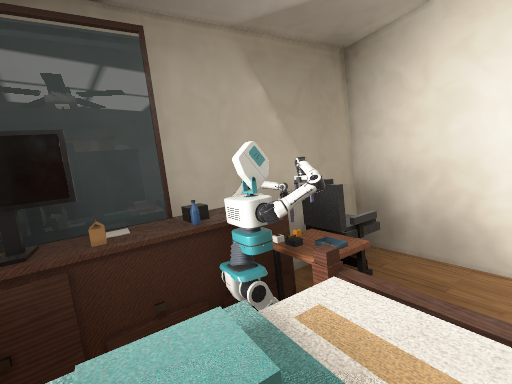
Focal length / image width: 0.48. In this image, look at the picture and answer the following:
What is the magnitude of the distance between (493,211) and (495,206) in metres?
0.06

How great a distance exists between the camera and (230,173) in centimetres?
292.5

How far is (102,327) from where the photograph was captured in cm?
157.5

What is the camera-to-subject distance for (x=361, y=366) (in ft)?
2.38

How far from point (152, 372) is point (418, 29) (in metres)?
3.91

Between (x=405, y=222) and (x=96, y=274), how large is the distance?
3.52m

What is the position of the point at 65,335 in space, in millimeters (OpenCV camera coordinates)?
(-1085, 817, 1456)

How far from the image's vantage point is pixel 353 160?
13.054ft

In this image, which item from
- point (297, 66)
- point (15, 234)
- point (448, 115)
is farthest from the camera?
point (297, 66)

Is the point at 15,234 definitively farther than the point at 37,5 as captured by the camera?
No

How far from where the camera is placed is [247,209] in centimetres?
144.6

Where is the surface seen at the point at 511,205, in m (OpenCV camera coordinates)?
(2.503, 0.132, 2.505)

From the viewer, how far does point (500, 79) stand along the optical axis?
95.83 inches

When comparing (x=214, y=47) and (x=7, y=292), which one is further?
(x=214, y=47)

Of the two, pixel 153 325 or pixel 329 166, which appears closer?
pixel 153 325

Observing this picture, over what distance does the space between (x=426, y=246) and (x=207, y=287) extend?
2856 mm

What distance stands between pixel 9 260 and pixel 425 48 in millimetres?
4178

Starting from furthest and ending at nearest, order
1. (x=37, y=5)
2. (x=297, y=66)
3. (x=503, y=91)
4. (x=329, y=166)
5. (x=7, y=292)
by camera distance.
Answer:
(x=329, y=166), (x=297, y=66), (x=503, y=91), (x=37, y=5), (x=7, y=292)

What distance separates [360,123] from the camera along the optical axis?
12.388 ft

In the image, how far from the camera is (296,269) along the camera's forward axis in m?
3.40

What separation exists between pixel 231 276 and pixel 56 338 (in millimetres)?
1030

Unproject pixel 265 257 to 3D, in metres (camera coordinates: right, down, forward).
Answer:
(0.081, 0.558, 2.180)

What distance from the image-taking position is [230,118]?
290.6 centimetres
